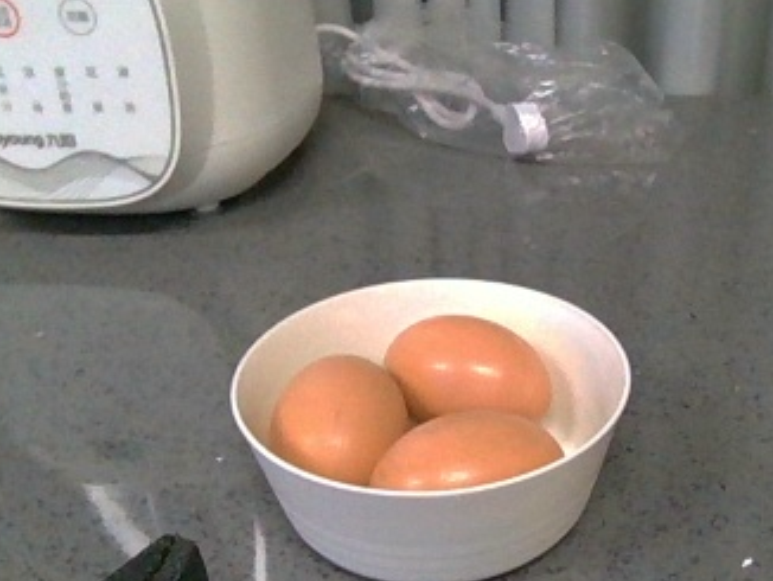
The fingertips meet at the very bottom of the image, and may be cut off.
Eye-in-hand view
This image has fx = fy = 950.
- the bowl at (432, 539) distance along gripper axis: 4.5 in.
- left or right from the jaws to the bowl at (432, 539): Left.
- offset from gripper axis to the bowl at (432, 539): Left: 1.0 in / down: 3.8 in.
